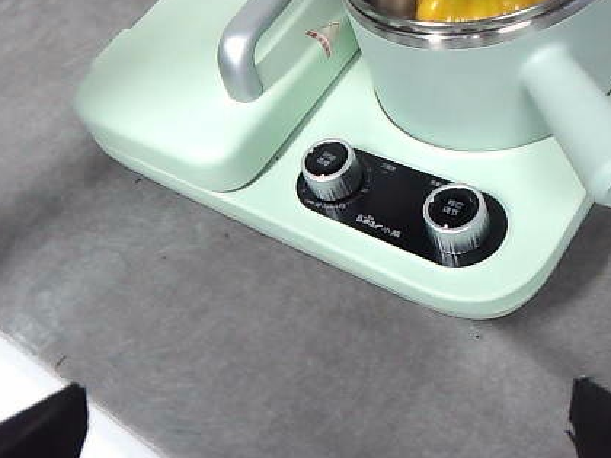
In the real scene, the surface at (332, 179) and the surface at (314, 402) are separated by 132 millimeters, point to point.
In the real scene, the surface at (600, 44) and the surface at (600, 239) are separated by 114 millimeters, point to point.
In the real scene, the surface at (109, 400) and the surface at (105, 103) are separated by 201 millimeters, point to point.
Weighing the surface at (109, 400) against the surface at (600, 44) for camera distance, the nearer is the surface at (600, 44).
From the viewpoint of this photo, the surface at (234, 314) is 437 millimeters away.
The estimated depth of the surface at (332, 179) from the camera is 378 millimeters.
